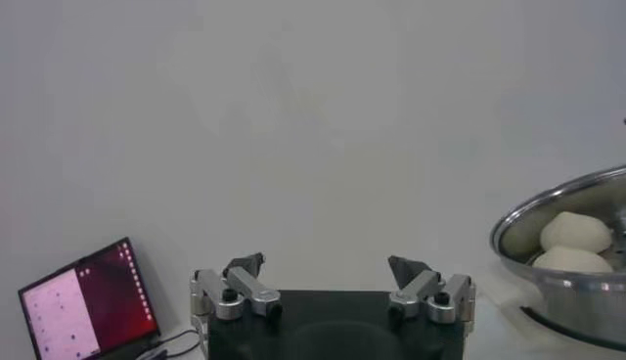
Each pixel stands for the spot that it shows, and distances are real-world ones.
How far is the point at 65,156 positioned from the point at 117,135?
175 mm

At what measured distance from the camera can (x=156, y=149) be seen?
0.804 meters

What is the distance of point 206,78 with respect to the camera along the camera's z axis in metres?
0.762

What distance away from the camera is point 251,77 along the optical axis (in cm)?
74.1

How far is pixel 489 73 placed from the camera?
64.7cm

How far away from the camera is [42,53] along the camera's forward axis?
0.837m

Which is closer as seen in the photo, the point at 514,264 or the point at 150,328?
the point at 514,264

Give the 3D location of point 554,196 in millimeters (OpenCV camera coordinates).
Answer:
(363, 22, 482)

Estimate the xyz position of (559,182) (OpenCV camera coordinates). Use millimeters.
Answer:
(496, 2, 644)

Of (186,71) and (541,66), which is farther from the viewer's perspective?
(186,71)

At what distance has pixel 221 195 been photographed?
2.568 feet

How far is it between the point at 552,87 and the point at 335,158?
452mm

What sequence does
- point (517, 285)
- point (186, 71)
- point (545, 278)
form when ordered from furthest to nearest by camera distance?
point (186, 71) > point (517, 285) > point (545, 278)

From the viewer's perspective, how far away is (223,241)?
2.602 ft

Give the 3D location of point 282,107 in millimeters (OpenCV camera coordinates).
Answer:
(-74, -169, 734)

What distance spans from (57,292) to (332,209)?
755 mm

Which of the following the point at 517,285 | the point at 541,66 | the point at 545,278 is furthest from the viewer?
the point at 541,66

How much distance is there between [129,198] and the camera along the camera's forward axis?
2.725 feet

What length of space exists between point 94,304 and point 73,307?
6.5 centimetres

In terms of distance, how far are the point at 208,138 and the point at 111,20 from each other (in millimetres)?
389

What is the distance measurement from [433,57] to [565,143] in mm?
313

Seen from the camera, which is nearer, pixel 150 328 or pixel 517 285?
pixel 517 285

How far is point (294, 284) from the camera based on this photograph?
0.770m
